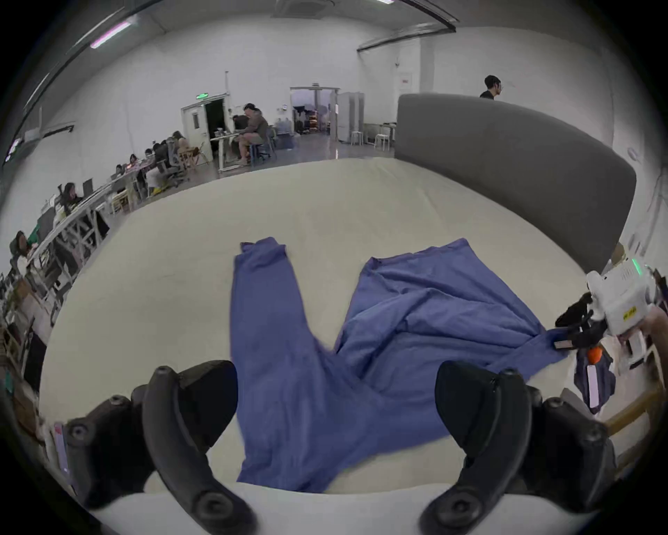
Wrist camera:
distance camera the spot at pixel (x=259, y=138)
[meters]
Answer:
Around 3.04 m.
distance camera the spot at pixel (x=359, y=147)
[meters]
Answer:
Around 5.27 m.
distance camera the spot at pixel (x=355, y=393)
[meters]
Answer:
Around 0.21 m.
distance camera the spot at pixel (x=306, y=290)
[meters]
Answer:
Around 0.34 m.
